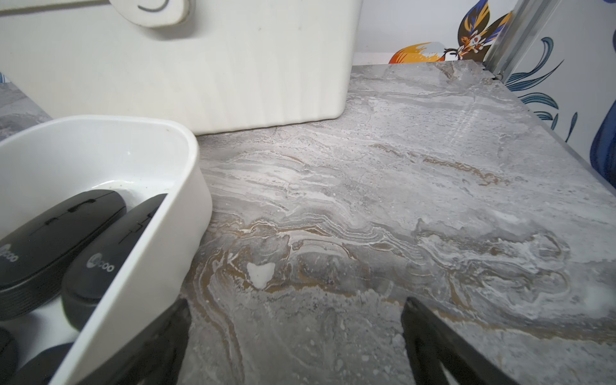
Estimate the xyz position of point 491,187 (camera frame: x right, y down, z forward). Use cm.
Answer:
(17.5, 0.0, 19.5)

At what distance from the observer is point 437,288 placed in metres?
0.146

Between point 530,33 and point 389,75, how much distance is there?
0.191 meters

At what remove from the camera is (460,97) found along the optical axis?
28.7 centimetres

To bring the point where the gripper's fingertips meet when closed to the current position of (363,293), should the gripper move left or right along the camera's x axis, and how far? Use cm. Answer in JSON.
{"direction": "right", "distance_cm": 4.4}

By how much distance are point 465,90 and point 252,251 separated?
0.342 m

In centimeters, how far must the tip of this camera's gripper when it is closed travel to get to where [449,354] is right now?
5.5

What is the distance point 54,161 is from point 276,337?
0.733ft

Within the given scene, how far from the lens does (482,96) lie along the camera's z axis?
286 mm

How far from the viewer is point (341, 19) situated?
0.181m

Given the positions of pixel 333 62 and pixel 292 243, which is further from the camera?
pixel 333 62

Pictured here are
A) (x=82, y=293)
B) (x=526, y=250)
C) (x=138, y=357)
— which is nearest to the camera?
(x=138, y=357)

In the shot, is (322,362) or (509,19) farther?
(509,19)

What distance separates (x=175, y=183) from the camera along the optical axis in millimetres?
120

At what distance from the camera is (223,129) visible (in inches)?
9.80

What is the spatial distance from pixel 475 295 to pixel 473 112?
0.221 meters

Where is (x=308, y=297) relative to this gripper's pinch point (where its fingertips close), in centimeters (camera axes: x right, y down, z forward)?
(0.6, 1.8, 5.1)

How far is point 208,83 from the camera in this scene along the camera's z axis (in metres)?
0.205

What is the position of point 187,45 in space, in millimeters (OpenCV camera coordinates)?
(-92, -110, 179)

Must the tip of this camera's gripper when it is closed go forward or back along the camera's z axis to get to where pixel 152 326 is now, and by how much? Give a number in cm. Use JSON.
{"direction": "back", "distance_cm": 1.7}

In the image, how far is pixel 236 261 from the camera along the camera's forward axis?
0.534 feet

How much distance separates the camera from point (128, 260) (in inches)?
3.64

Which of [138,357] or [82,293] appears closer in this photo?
[138,357]

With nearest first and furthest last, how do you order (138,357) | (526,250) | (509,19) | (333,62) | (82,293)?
(138,357)
(82,293)
(526,250)
(333,62)
(509,19)

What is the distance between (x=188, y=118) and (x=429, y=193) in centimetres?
25.0

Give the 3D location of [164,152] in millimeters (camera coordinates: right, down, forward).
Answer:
(-114, -28, 183)

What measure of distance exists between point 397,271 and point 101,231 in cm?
21.9
